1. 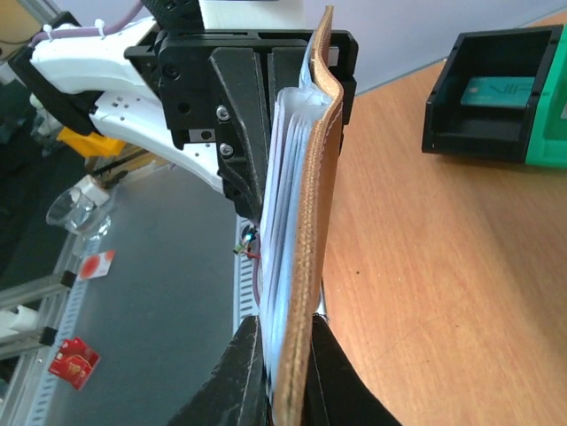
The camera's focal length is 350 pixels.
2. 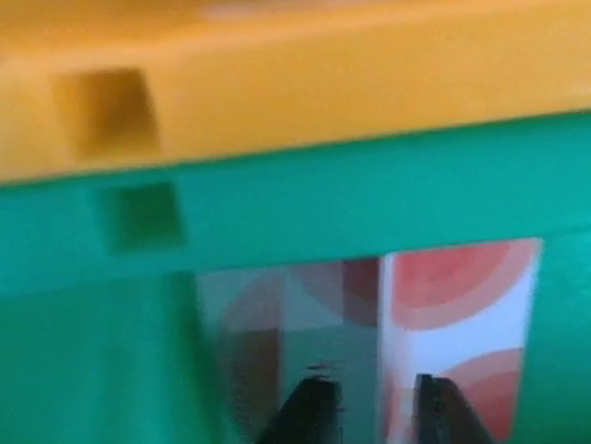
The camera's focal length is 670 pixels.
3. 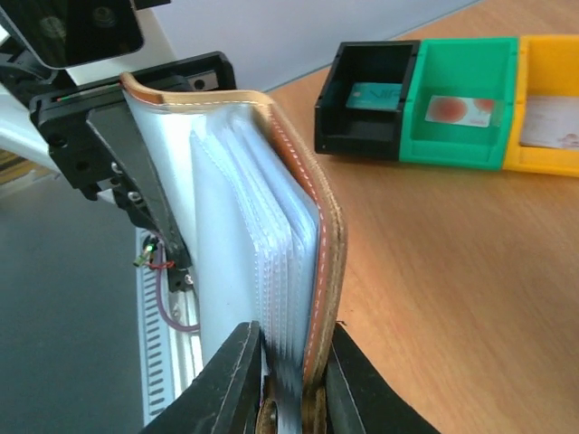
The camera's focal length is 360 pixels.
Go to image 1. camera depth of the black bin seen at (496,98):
19 inches
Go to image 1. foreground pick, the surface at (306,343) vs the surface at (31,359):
the surface at (306,343)
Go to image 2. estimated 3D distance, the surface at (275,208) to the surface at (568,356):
5 inches
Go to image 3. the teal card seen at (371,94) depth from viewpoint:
22 inches
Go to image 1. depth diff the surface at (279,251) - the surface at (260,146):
-2 inches
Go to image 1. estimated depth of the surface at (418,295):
16 inches
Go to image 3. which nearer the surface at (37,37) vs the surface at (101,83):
the surface at (37,37)
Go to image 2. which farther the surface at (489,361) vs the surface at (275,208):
the surface at (489,361)
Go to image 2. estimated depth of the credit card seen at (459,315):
6 inches
